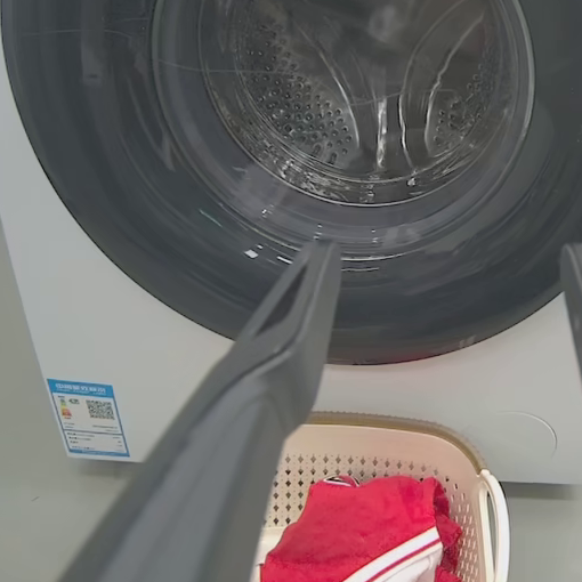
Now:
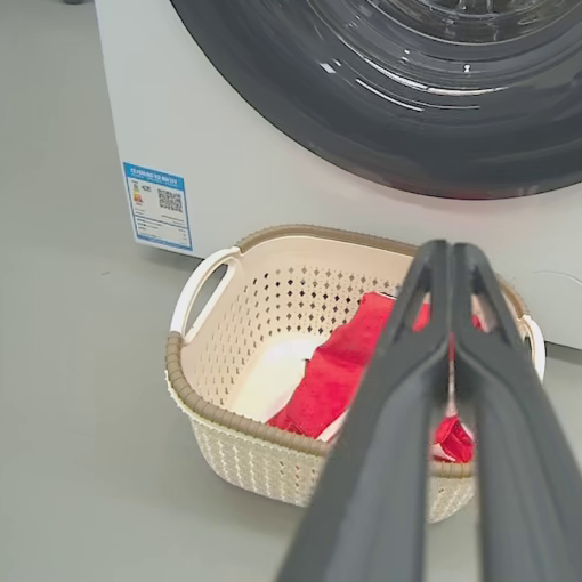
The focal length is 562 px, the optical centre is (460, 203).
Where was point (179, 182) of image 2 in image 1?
[108, 389]
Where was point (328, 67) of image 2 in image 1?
[249, 252]
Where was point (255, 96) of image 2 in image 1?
[174, 299]
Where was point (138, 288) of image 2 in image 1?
[74, 506]
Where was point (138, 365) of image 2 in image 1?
out of view
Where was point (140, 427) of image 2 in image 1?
out of view
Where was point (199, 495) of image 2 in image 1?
out of view
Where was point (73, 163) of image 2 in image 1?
out of view
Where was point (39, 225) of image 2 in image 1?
out of view
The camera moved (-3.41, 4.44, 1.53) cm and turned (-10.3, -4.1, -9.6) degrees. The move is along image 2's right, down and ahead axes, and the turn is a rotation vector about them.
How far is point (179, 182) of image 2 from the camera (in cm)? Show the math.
Match in image 1: (108, 389)
Lens distortion: too large to triangulate
Estimated depth ~ 54.9 cm
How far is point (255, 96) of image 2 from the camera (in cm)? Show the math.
Match in image 1: (174, 299)
Lens distortion: small
Without the rotation = (174, 299) rotated by (10.3, 4.1, 9.6) degrees = (221, 152)
Parallax in y = 152 - 96 = 56 px
Pixels from centre = 152 - 203 = -51 px
Depth = (focal length * move down - pixels from centre * move ahead) / parallax = (562 * 4.44 - (-51) * 1.53) / 56 = (2495.28 - (-78.03)) / 56 = 2573.31 / 56 = 46.0 cm
